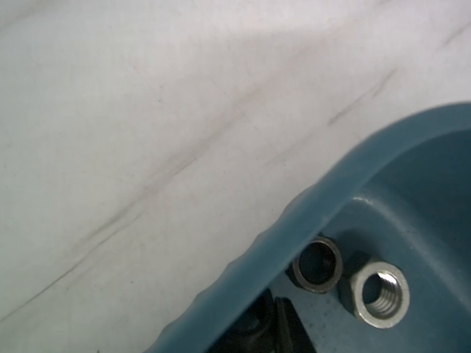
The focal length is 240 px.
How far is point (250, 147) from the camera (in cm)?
10.9
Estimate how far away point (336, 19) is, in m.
0.118
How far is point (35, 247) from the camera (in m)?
0.097
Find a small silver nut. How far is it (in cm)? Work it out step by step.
Position in the image: (382, 312)
Opposite edges: (355, 316), (400, 270)
Apparent span = √((400 - 355)² + (316 - 270)²) = 64 px
Real span ≈ 2.5 cm
Depth = focal length × real span / apparent span = 240 × 2.5 / 64 = 9.4 cm
